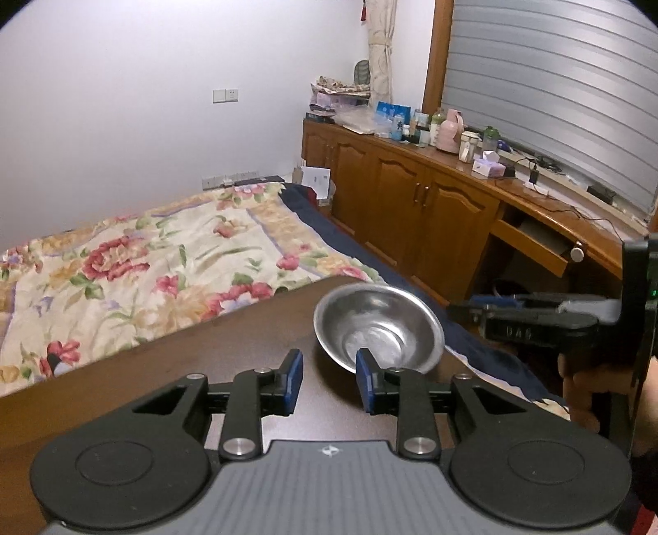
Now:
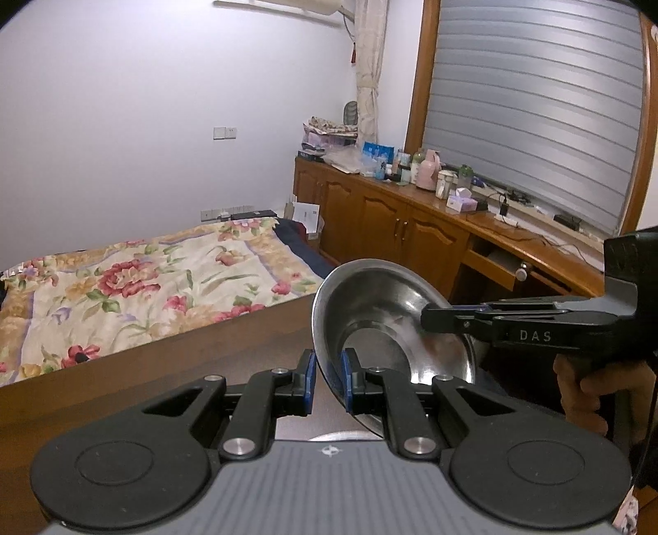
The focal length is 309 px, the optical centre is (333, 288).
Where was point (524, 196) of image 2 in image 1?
[554, 164]
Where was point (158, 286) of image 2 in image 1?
[148, 265]
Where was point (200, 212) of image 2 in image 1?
[202, 180]
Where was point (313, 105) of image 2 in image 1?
[321, 64]
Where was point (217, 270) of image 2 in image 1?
[215, 244]
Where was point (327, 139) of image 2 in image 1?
[337, 99]
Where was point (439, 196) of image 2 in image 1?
[463, 159]
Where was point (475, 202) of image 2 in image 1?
[503, 167]
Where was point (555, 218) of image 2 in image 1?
[589, 190]
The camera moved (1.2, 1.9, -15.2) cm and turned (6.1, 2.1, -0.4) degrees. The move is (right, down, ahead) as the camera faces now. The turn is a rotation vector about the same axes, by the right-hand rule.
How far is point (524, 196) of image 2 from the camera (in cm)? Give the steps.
In image 1: (554, 164)
Lens distortion: too large to triangulate
Depth ≈ 136.6 cm
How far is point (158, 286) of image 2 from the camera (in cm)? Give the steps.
In image 1: (148, 265)
Lens distortion: too large to triangulate
Depth ≈ 95.8 cm
